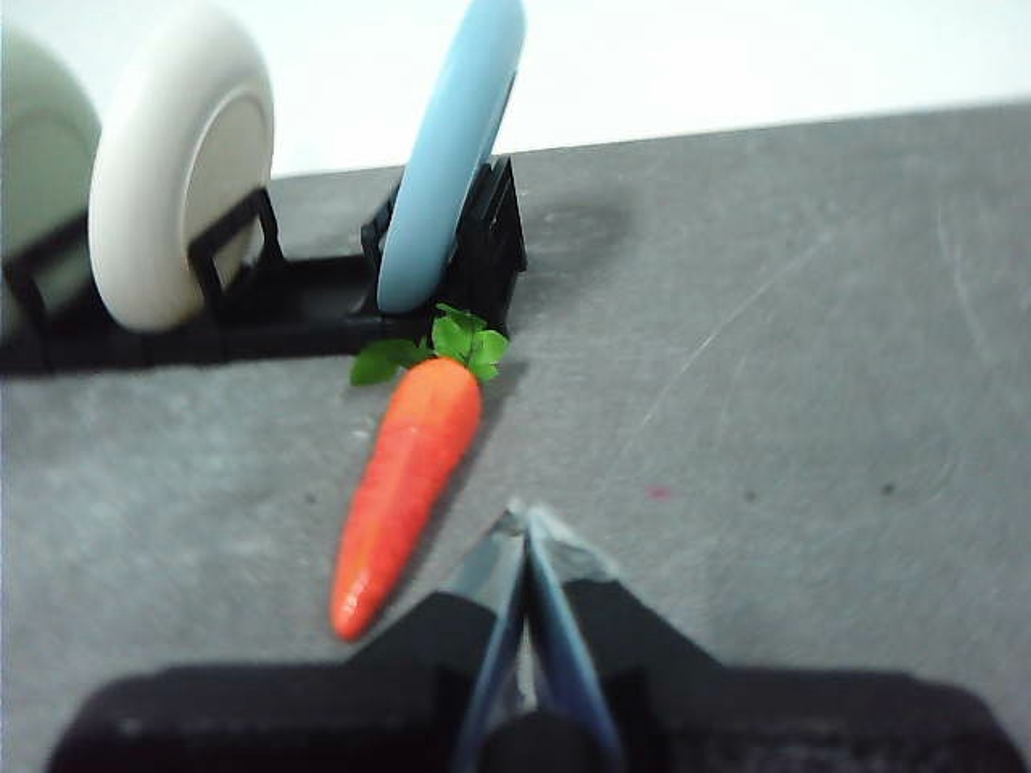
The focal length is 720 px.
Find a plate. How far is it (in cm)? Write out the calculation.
Position in the image: (184, 148)
Endpoints: (106, 307), (244, 32)
Size in pixels = √((244 − 106)² + (307 − 32)²) = 308 px
Actual size ≈ 17.5 cm
Depth = focal length × actual size ÷ size in pixels = 720 × 17.5 ÷ 308 = 40.9 cm
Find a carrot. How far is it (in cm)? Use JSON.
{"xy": [427, 427], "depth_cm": 31.7}
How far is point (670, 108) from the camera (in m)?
0.716
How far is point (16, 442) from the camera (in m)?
0.413
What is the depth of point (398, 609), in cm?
27.5
